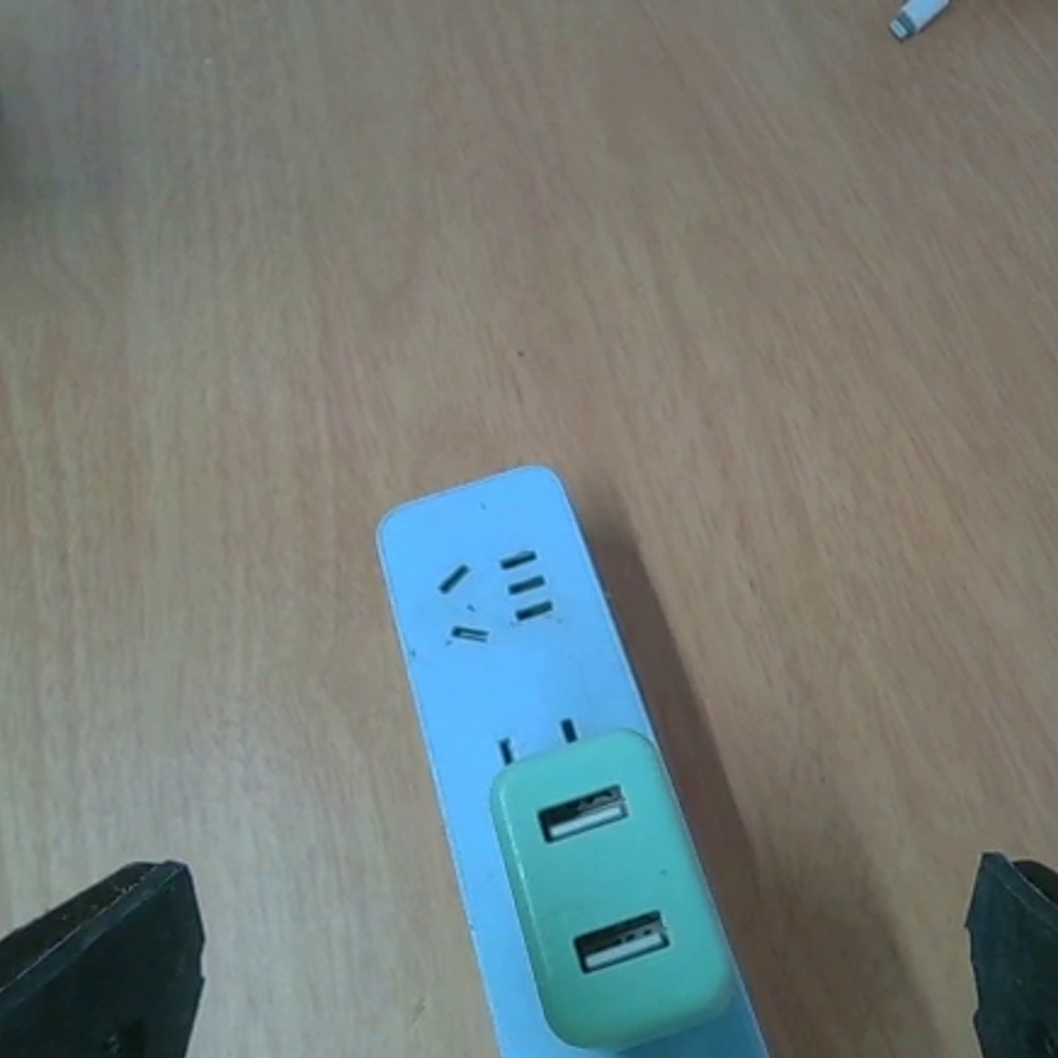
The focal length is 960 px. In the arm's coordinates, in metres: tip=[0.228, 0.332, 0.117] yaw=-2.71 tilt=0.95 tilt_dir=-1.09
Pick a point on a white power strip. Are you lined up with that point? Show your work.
White power strip: at (515, 656)
Spot straight below the gripper: (599, 957)
Error right in the image ≈ -0.019 m
Error up in the image ≈ 0.064 m
Image right, in the arm's axes = (cos(yaw), sin(yaw)) = (cos(-2.71), sin(-2.71)) = (-0.908, -0.418)
Image up, in the arm's axes = (-sin(yaw), cos(yaw)) = (0.418, -0.908)
Move = error right × image right + error up × image up = -0.019 × (-0.908, -0.418) + 0.064 × (0.418, -0.908) = (0.044, -0.050) m
Goal = tip + move = (0.228, 0.332) + (0.044, -0.050) = (0.272, 0.282) m
Length of the move = √(0.044² + (-0.050)²) = 0.067 m
Lined up (within 0.02 m)? 0.067 ≥ 0.02, so no
